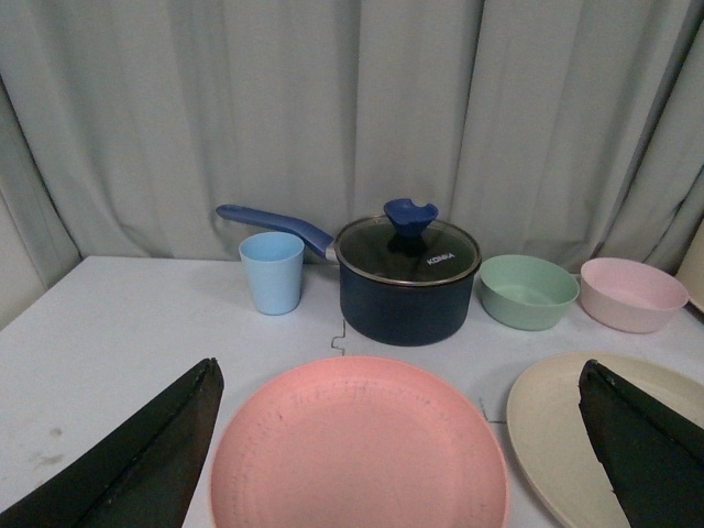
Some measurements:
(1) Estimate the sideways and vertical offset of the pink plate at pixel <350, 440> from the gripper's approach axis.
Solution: left 0.010 meters, down 0.255 meters
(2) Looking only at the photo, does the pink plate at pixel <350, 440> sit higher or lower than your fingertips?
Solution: lower
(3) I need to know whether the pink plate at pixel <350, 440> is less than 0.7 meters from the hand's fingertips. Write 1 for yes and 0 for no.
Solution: 1
